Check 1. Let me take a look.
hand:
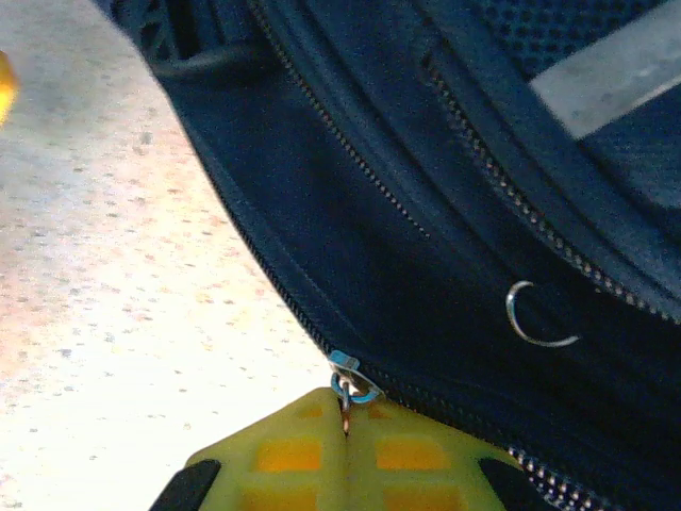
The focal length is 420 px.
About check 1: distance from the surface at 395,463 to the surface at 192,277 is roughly 5.1 inches
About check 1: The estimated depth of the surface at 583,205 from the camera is 3.8 inches.
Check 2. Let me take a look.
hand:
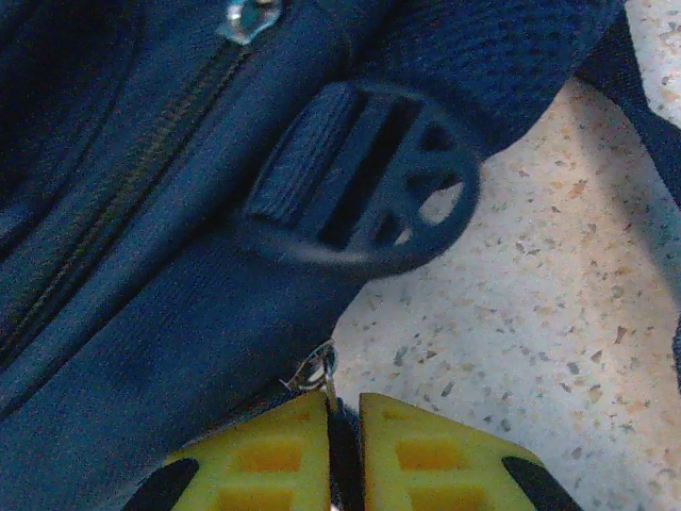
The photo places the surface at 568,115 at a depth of 4.9 inches.
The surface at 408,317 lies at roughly 4.9 inches from the camera.
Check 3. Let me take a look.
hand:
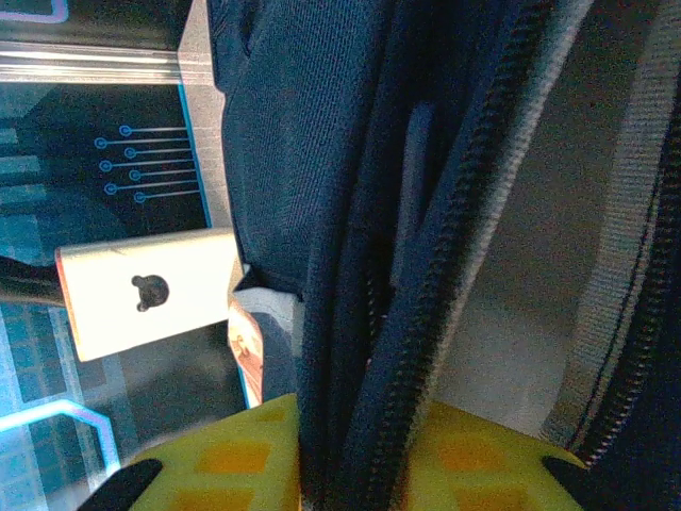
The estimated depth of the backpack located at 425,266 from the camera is 2.4 inches.
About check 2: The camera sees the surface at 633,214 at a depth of 4.6 inches.
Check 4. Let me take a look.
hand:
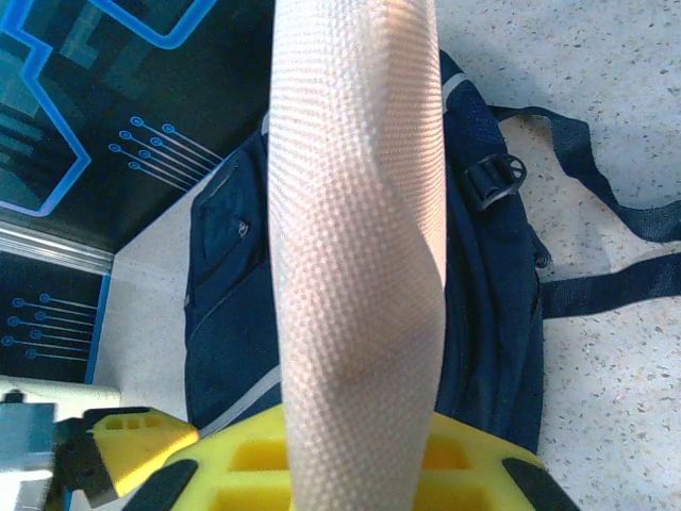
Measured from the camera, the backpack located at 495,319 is 8.8 inches away.
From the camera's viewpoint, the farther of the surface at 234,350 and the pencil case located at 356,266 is the surface at 234,350.
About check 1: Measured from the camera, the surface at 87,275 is 7.4 inches away.
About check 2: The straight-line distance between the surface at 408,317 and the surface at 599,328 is 2.1 inches.
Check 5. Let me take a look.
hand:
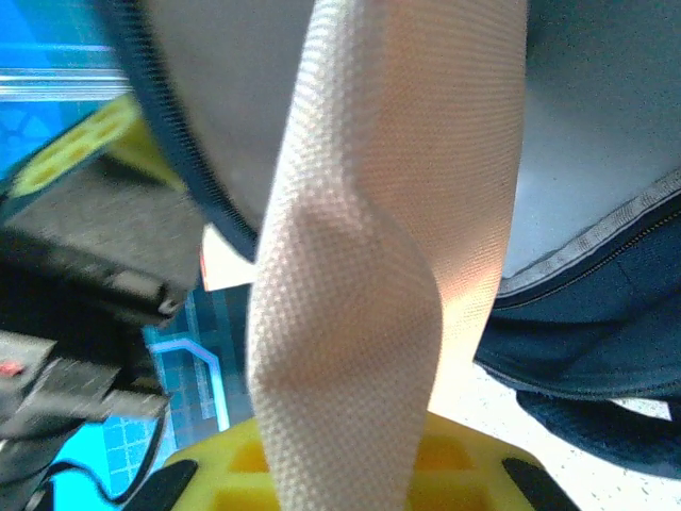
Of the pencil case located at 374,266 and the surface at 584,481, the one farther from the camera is the surface at 584,481.
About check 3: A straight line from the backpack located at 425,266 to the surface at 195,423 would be 29.1 inches long.
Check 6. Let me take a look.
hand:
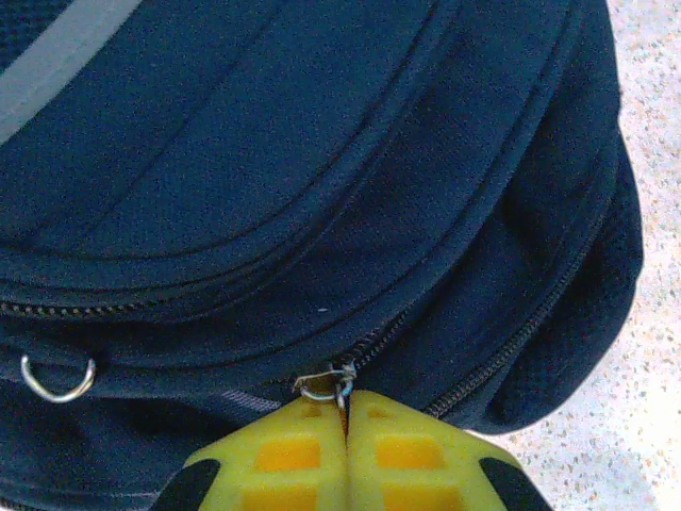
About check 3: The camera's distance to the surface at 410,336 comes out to 2.4 inches.
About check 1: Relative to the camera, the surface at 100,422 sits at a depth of 7.1 inches.
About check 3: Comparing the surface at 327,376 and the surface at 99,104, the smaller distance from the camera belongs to the surface at 327,376.
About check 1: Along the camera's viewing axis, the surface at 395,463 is 2.5 inches out.
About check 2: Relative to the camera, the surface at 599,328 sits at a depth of 4.5 inches.
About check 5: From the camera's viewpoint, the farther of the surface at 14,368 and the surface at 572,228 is the surface at 572,228.
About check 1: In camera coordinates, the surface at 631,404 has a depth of 4.1 inches.
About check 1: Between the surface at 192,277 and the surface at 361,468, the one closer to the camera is the surface at 361,468.
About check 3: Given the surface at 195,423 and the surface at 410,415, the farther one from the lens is the surface at 195,423.
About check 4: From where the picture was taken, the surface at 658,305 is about 9.0 inches away.
